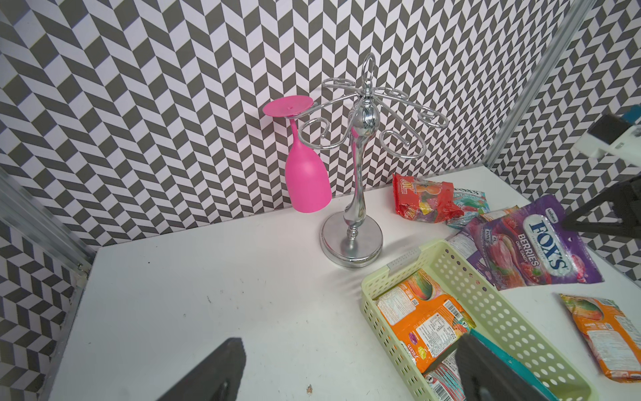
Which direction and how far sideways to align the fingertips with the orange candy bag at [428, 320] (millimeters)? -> right: 164
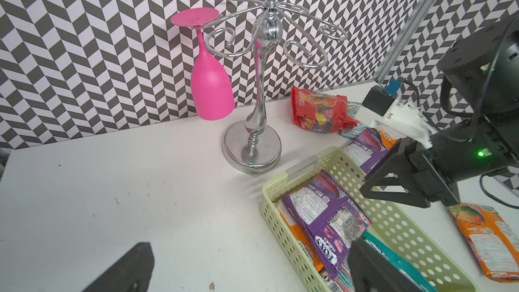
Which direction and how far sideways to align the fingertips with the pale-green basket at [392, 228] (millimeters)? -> right: 273
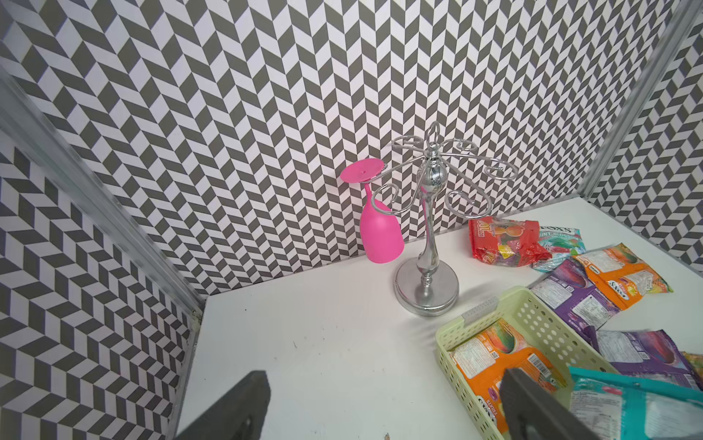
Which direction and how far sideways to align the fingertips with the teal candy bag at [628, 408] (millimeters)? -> right: 331
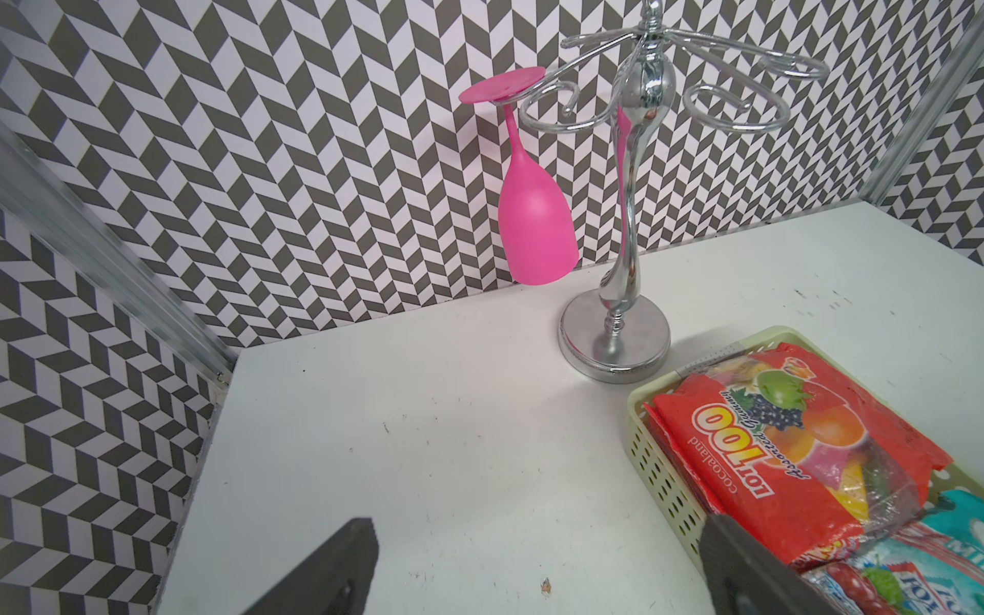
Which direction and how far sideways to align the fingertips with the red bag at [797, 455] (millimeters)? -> right: 199
